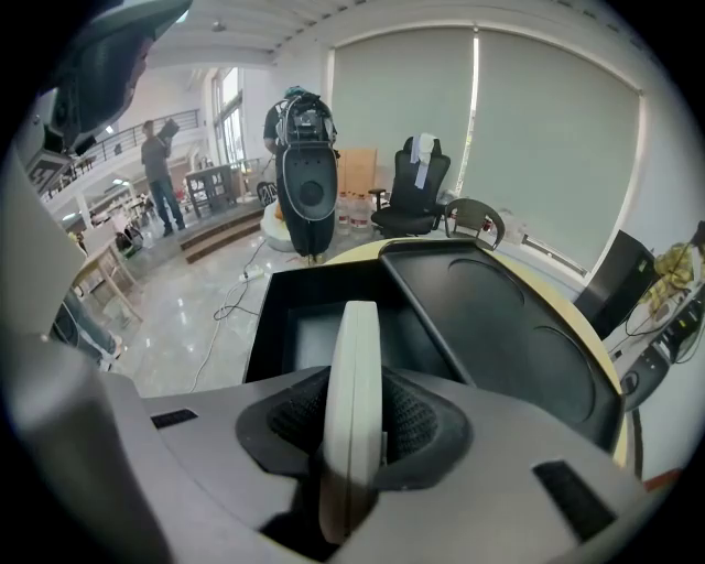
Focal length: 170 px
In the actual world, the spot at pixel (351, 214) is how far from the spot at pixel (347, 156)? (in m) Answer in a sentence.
The distance is about 0.77 m.

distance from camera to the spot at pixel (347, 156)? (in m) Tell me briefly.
Estimated at 1.82 m.

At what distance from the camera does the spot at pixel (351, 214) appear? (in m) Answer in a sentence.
The spot at pixel (351, 214) sits about 2.00 m away.

